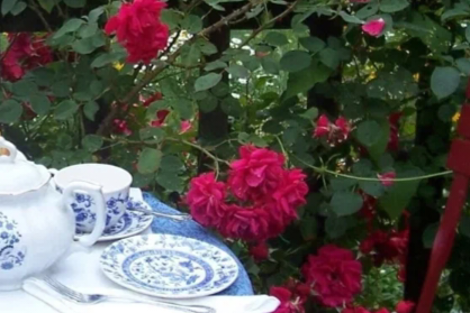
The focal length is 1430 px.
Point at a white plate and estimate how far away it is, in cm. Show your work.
Pixel: (169, 266)
Edge pixels: (100, 260), (237, 272)
Size in the image = √((237 - 100)² + (272 - 260)²) = 138 px
Real size ≈ 16.3 cm
Depth = focal length · real size / size in the image = 1430 · 16.3 / 138 = 168.9 cm
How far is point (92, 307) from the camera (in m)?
1.60
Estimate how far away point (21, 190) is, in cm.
162.2
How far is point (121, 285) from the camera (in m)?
1.65
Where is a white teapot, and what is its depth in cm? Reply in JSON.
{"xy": [5, 219], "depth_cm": 161.0}
